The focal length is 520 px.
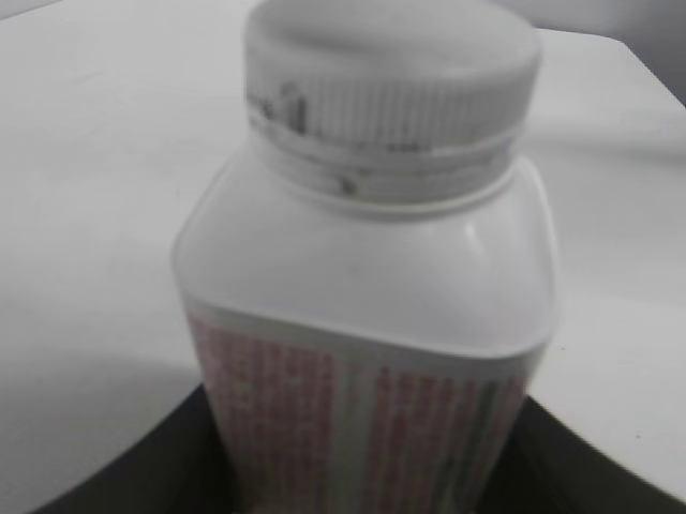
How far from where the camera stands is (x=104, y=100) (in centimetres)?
31.1

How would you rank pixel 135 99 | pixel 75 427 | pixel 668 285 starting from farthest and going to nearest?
pixel 135 99, pixel 668 285, pixel 75 427

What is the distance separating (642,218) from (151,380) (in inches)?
9.18

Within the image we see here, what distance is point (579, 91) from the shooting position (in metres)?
0.391

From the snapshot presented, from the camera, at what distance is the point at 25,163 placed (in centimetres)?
24.8

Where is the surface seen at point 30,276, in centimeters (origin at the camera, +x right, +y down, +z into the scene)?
(-11.3, 1.2, 19.1)

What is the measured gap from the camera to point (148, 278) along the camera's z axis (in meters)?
0.198

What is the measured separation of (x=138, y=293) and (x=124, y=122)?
0.140m

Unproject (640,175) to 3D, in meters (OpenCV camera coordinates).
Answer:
(0.164, -0.038, 0.297)

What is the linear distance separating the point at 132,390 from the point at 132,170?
13.0cm

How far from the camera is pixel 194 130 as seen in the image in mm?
297

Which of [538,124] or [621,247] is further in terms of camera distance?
[538,124]

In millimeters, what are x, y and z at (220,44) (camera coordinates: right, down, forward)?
(-99, -155, 415)

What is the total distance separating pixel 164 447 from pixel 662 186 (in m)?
0.298

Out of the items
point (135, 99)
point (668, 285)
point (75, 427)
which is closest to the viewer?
point (75, 427)

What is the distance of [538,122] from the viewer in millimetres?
336

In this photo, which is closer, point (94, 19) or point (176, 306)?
point (176, 306)

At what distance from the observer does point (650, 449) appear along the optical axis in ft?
0.501

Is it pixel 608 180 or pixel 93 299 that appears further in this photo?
pixel 608 180

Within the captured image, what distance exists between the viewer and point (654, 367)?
18.0cm

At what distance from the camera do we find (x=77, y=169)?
249 millimetres

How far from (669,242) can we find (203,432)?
0.785 ft

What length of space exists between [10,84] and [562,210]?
315 mm
